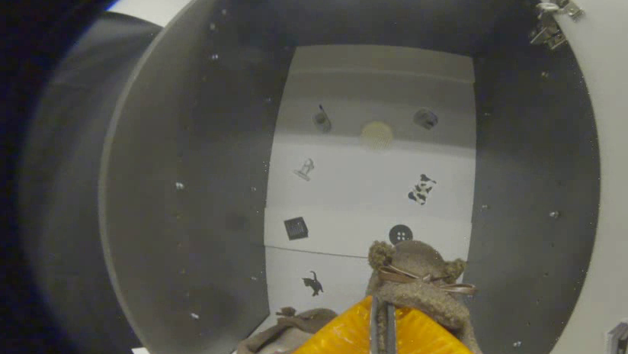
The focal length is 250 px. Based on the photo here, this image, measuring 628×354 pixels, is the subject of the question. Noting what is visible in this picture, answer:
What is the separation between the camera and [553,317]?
91mm

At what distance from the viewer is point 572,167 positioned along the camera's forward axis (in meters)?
0.115

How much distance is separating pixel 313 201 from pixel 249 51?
0.283m

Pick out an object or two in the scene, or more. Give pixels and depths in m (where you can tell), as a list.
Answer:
- open cabinet (188, 175): 0.235 m
- brown shoe (421, 279)
- stickers (421, 189): 0.351 m

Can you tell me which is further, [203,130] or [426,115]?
[426,115]

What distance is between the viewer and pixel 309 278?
1.239 ft

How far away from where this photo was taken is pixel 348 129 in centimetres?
39.2

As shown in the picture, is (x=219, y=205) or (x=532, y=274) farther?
(x=219, y=205)

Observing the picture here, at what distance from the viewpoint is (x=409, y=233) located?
346 millimetres

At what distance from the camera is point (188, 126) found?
0.226m

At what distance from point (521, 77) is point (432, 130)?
18.2 cm

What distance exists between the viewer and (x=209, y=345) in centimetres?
21.4

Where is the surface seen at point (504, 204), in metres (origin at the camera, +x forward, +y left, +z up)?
(0.234, -0.232, -0.034)

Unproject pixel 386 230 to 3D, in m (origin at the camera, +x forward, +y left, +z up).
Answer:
(0.357, -0.109, -0.093)

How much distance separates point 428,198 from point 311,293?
10.49 inches

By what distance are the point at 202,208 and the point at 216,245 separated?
58 millimetres

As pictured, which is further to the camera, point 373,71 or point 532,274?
point 373,71

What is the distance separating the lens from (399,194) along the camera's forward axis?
359 millimetres
